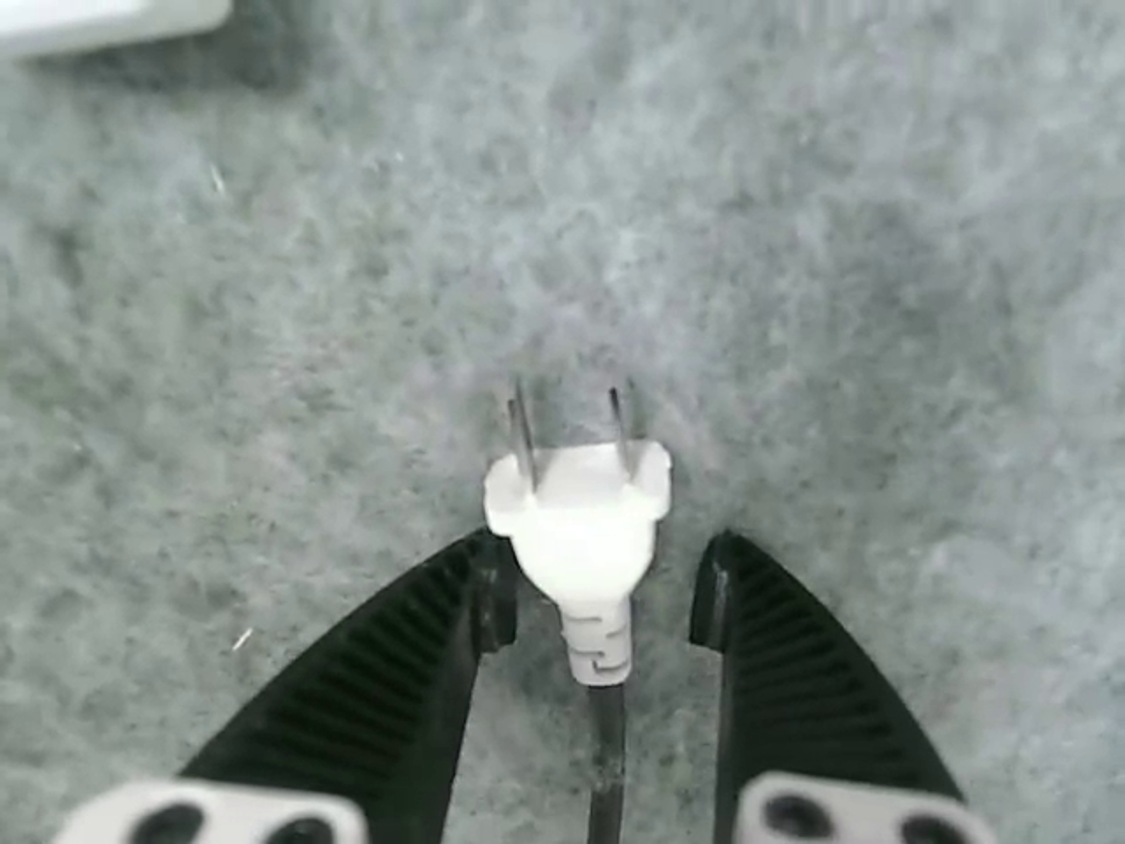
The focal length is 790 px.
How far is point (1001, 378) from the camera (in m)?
0.106
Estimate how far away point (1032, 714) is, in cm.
13.3
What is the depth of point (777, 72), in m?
0.089
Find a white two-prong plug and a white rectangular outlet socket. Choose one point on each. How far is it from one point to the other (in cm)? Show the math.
White two-prong plug: at (580, 509), depth ≈ 10.3 cm
White rectangular outlet socket: at (44, 34), depth ≈ 7.0 cm
Difference in the image plane ≈ 6.6 cm
Depth difference = 10.3 - 7.0 = 3.3 cm
Straight-line distance = sqrt(difference in the image plane^2 + depth difference^2) = sqrt(6.6^2 + 3.3^2) = 7.4 cm
